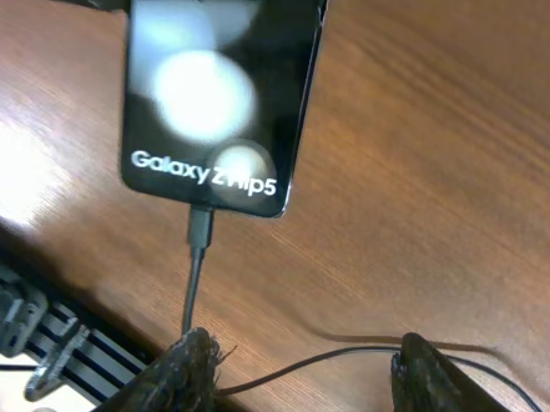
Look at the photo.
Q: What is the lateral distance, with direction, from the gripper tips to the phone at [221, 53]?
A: 0.032m left.
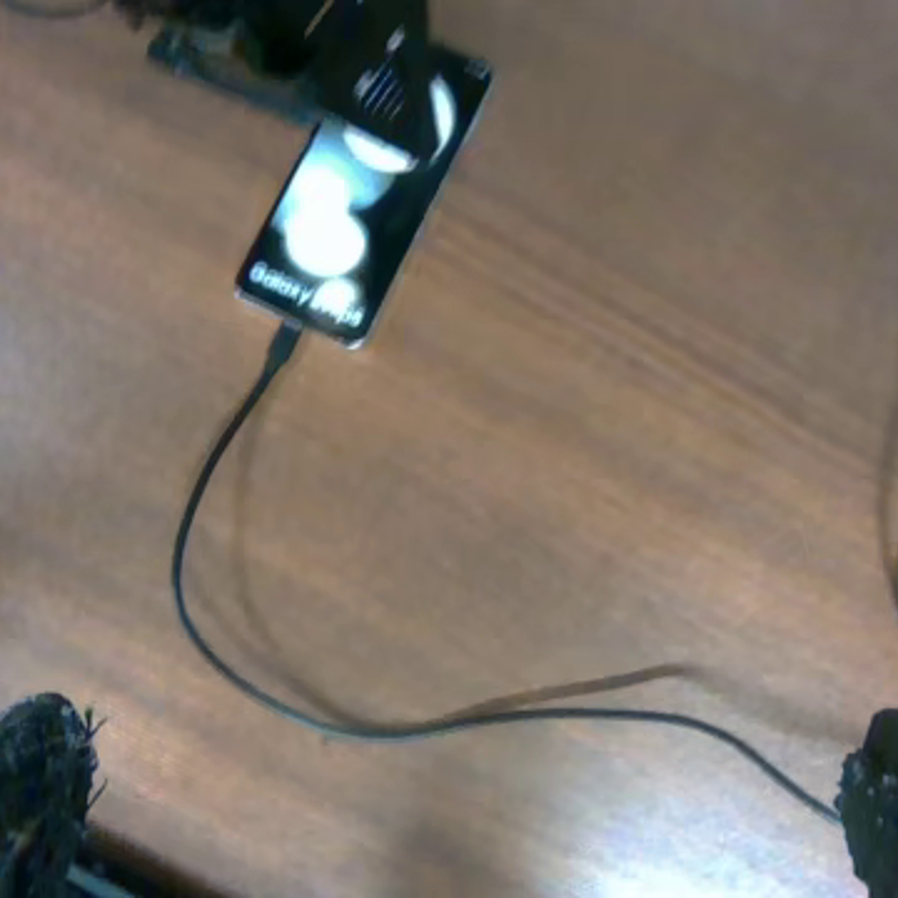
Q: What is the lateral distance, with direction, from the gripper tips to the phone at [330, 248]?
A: 0.075m left.
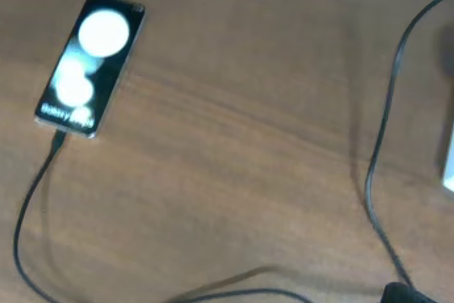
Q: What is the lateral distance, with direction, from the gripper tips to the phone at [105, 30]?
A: 0.083m left.
